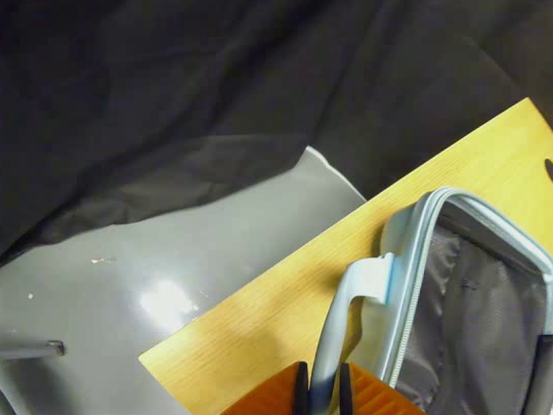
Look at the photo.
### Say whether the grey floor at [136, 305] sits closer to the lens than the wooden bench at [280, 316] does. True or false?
false

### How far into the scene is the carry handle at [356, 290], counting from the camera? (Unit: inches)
6.2 inches

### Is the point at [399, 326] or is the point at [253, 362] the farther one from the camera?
the point at [253, 362]

